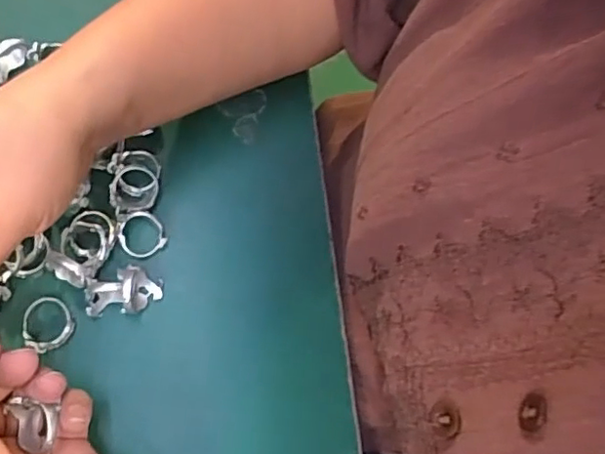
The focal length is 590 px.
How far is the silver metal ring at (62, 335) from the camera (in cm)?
30.9
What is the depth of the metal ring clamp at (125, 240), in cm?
32.2
